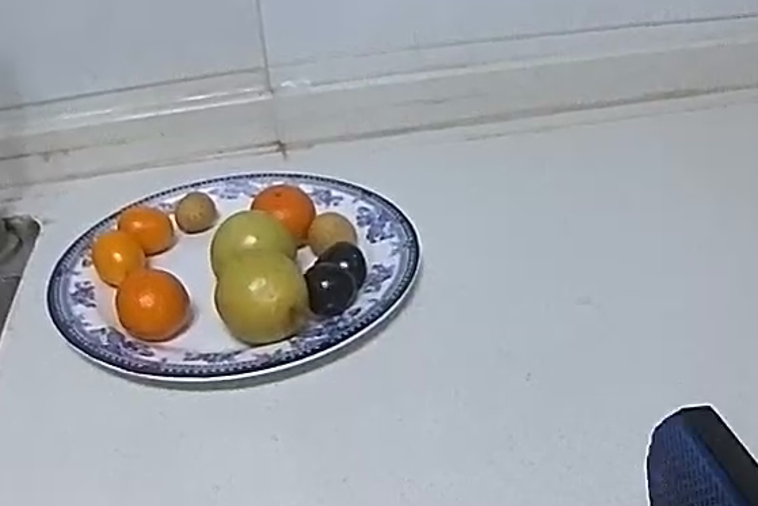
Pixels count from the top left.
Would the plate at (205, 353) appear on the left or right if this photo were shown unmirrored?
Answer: left
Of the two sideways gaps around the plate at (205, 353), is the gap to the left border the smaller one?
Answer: yes
